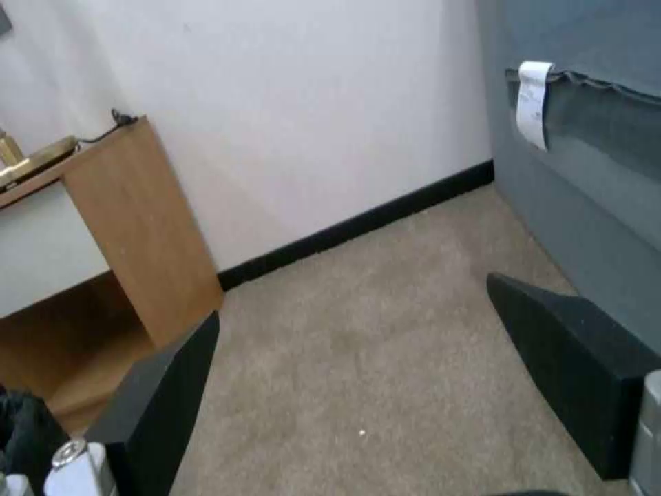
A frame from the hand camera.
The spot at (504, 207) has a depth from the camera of 80.4 centimetres.
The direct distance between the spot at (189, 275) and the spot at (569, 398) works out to 87.8 centimetres.
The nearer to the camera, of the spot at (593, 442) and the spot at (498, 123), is the spot at (593, 442).
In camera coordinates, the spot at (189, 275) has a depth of 85.8 centimetres.
